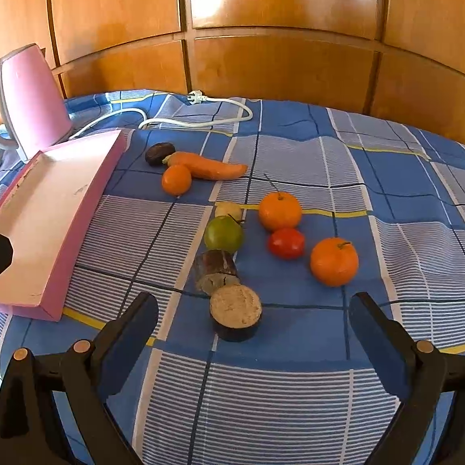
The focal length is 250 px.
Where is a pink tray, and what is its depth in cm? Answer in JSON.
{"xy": [44, 212], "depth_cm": 24.4}
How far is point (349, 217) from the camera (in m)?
0.248
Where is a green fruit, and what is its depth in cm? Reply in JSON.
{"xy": [223, 233], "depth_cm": 20.3}
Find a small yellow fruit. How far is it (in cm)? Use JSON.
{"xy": [223, 208], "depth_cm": 23.2}
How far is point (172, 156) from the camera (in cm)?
29.0
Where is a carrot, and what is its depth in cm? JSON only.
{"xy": [203, 168], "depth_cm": 28.4}
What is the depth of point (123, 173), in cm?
30.3
